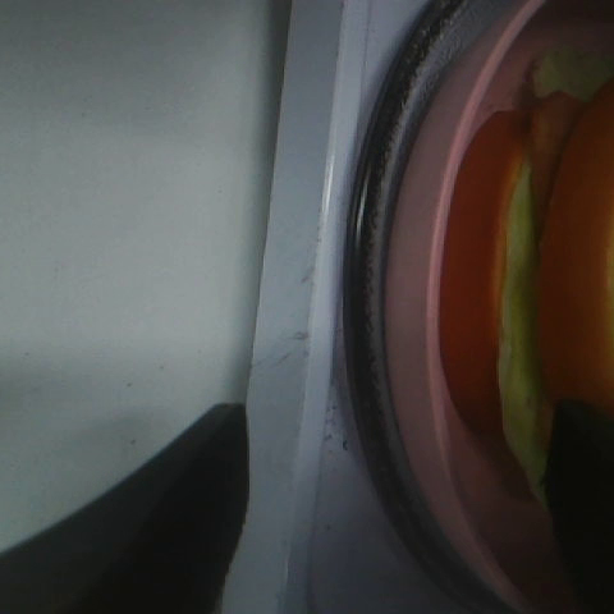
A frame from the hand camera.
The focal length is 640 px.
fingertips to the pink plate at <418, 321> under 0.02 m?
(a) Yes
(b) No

b

